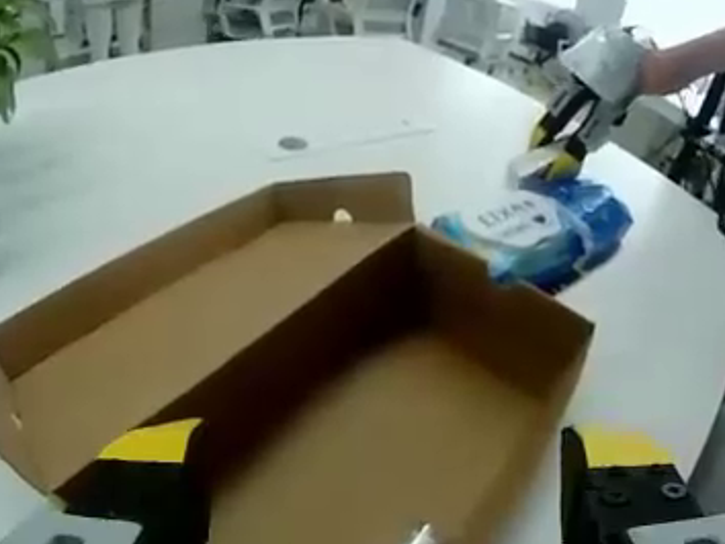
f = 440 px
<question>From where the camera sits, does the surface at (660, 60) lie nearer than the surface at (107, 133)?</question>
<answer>Yes.</answer>
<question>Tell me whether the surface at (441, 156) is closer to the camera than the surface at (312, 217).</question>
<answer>No.</answer>
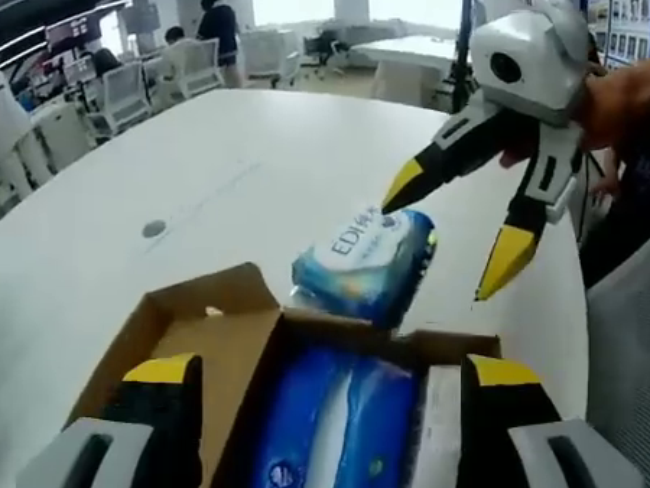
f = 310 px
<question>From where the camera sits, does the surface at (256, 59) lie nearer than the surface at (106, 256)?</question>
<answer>No.</answer>
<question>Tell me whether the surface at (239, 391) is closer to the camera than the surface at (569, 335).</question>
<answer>Yes.</answer>
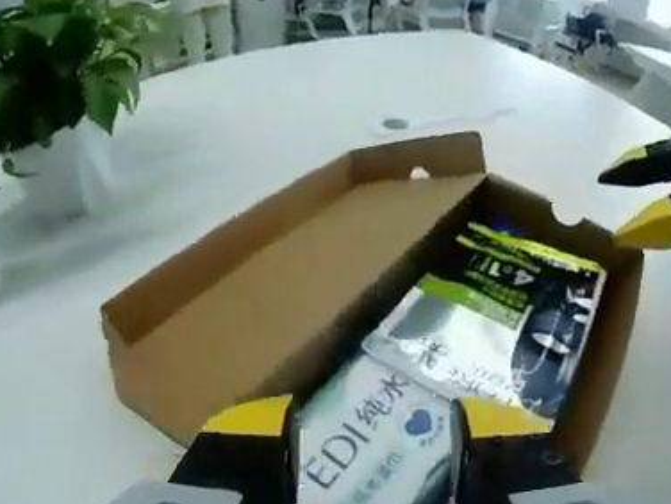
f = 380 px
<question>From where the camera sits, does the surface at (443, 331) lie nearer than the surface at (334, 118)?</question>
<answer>Yes.</answer>
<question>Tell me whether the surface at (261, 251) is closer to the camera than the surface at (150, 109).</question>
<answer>Yes.</answer>
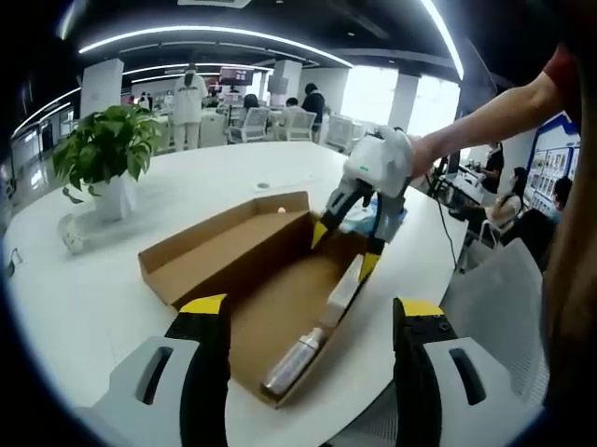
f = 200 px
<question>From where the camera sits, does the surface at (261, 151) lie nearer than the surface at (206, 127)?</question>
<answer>Yes.</answer>
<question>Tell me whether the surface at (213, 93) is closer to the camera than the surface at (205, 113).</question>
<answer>No.</answer>
